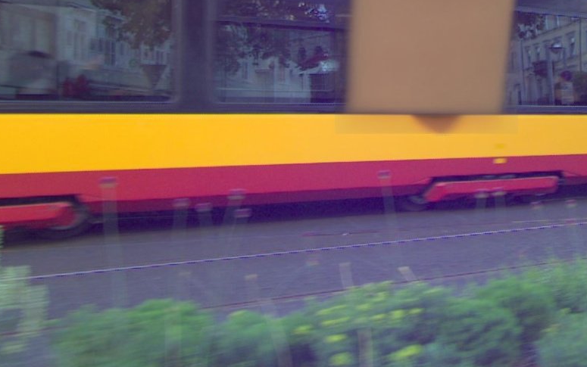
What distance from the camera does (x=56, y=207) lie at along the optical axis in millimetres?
7160

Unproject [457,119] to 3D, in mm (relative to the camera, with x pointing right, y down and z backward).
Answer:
(1983, -736, -8799)

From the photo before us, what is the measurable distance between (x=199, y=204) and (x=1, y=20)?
3.02 metres

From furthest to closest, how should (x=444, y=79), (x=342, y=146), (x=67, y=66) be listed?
(x=444, y=79) > (x=342, y=146) > (x=67, y=66)

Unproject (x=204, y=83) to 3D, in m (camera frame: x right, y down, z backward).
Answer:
(-0.87, -0.97, -7.60)

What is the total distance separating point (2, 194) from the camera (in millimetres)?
6926

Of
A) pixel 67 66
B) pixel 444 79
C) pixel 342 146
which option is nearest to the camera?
pixel 67 66

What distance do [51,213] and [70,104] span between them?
38.1 inches

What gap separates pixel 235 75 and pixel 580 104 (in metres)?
4.85

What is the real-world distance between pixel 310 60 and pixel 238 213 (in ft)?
5.95

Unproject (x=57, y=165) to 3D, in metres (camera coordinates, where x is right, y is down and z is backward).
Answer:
(-2.11, -0.18, -7.10)

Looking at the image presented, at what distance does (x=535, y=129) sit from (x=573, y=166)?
2.40 metres

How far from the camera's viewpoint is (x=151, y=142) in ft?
24.3

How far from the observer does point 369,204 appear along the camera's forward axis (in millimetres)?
8729

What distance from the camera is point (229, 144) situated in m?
7.73

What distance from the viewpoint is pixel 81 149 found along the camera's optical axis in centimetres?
718

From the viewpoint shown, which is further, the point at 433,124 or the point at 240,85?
the point at 433,124

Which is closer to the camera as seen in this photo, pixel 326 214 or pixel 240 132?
pixel 240 132

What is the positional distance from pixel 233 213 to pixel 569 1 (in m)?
5.11

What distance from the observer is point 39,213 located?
7120mm

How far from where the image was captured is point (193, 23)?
317 inches

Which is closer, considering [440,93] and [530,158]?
[440,93]

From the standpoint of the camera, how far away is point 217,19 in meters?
7.53
